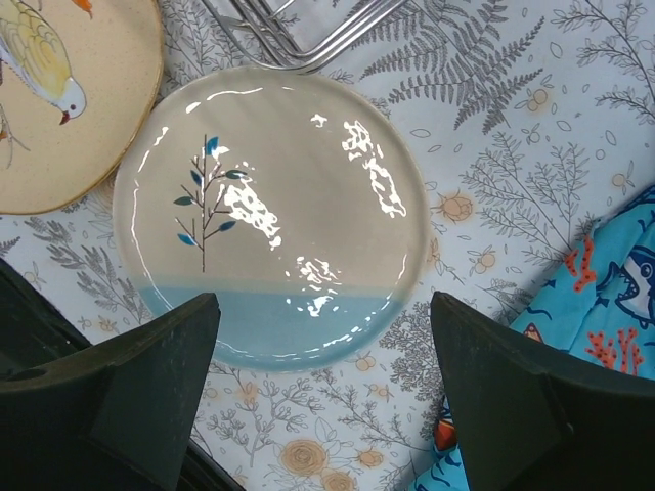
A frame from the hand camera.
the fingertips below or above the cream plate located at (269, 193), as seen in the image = Below.
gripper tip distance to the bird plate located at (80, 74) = 21.4cm.
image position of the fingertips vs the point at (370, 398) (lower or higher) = Higher.
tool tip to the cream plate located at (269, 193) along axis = 11.6cm.
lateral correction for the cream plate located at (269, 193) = Left.
